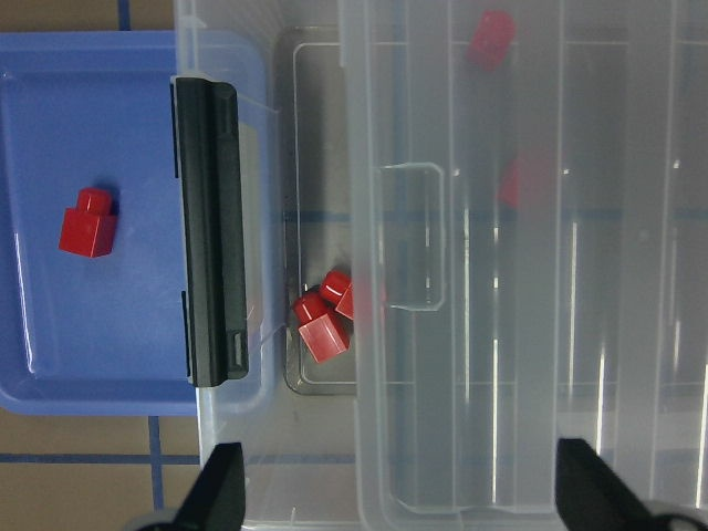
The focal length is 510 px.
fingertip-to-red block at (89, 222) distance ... 38.9 centimetres
